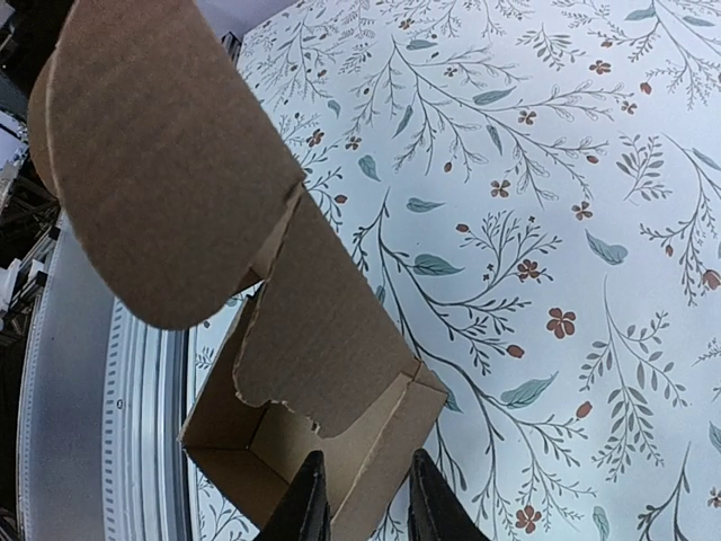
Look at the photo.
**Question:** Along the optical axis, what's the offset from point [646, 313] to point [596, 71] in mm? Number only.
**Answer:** 61

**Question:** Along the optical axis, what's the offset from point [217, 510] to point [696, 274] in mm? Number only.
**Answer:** -83

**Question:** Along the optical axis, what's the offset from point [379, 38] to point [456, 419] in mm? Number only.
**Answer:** -162

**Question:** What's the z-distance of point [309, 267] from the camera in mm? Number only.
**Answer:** 84

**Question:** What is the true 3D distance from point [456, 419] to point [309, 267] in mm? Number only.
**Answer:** 149

